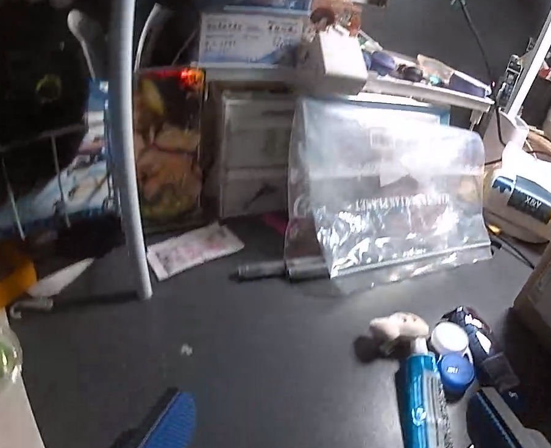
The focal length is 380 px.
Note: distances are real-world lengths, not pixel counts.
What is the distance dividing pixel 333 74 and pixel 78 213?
0.752ft

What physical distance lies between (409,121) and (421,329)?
0.221 m

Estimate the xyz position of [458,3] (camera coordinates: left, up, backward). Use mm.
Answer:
(-278, 383, -491)

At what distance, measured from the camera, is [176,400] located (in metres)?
0.099

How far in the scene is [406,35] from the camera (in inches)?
20.14

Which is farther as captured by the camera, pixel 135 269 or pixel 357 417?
pixel 135 269

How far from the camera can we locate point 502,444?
0.238 feet

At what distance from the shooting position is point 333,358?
0.257 m

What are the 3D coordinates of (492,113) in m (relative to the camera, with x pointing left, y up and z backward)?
(-0.354, 0.202, -0.538)

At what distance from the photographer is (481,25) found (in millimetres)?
518

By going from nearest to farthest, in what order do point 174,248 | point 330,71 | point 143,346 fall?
1. point 143,346
2. point 330,71
3. point 174,248

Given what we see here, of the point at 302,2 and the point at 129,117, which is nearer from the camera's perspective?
the point at 129,117

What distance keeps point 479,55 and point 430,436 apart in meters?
0.623

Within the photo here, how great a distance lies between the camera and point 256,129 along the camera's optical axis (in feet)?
1.147

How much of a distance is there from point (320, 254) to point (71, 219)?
8.44 inches

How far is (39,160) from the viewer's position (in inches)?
8.52

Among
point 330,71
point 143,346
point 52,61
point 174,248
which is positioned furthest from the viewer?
point 174,248

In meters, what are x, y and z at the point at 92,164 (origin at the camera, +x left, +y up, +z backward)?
(0.137, 0.049, -0.256)

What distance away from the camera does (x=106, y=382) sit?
8.86 inches

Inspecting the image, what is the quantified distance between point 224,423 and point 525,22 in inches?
30.75

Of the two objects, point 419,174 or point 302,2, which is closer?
point 302,2

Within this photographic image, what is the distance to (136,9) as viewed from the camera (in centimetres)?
36.1

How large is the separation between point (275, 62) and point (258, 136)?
0.074 meters
